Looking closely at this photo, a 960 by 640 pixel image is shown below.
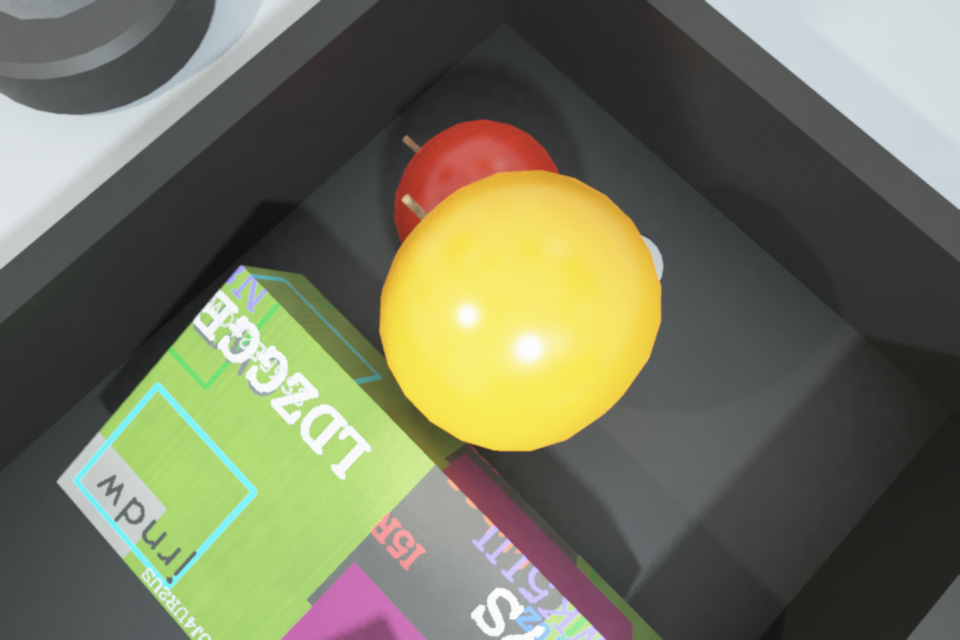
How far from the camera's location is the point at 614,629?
0.685ft

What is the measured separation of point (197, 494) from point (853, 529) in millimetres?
225

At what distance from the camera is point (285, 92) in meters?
0.23

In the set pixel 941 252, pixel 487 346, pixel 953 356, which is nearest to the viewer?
pixel 487 346

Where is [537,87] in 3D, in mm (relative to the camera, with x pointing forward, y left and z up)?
(307, -24, 96)

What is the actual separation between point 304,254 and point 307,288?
4.3 cm

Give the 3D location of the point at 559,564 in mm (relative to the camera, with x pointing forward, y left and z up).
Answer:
(218, -23, -72)

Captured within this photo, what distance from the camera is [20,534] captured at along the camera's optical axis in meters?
0.27

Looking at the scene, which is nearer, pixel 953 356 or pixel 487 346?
pixel 487 346

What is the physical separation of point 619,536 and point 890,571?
85 mm

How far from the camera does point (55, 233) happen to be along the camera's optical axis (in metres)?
0.22

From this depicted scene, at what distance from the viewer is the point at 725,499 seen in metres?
0.27

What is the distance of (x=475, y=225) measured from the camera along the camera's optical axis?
176 mm

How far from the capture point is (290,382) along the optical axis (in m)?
0.22

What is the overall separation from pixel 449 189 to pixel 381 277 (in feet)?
0.22

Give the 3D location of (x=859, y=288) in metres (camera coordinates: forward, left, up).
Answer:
(0.262, -0.134, 0.011)

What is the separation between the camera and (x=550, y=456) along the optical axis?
0.27 metres

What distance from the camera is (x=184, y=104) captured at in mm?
308

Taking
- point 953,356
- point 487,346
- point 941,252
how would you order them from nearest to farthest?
point 487,346 < point 941,252 < point 953,356

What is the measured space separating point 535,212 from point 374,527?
10.2 cm

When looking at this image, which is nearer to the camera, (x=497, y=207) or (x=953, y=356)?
(x=497, y=207)

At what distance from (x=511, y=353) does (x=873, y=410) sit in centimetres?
17.9
